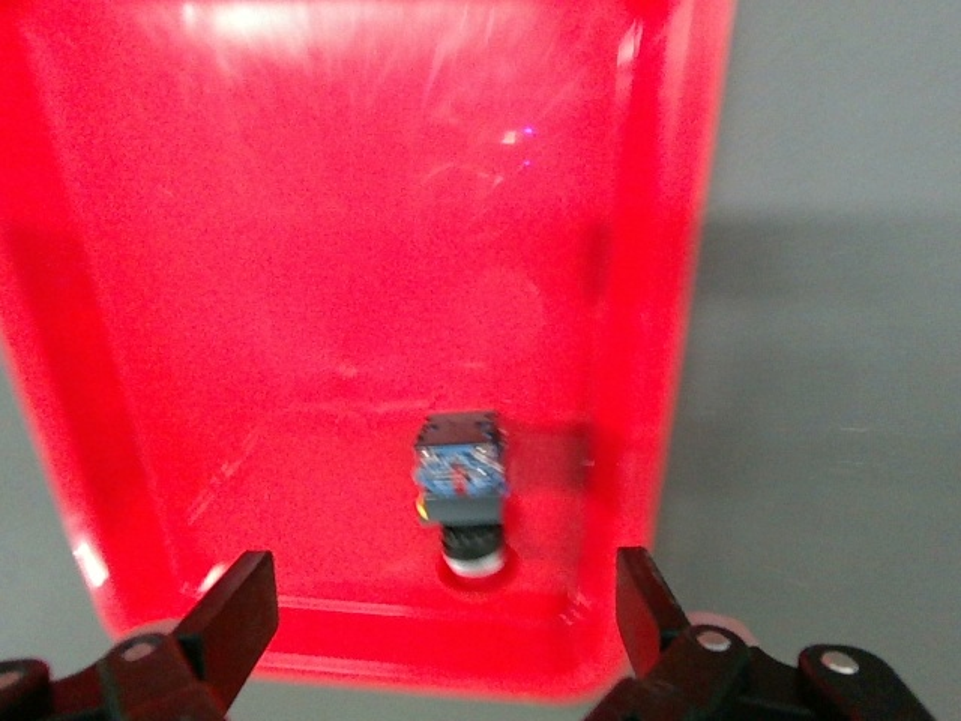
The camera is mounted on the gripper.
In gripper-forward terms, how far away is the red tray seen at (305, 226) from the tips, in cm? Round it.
Around 7cm.
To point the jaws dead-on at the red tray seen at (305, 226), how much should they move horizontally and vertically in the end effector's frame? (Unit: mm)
Left by 60mm, up by 111mm.
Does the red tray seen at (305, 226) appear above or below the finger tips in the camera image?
Above.
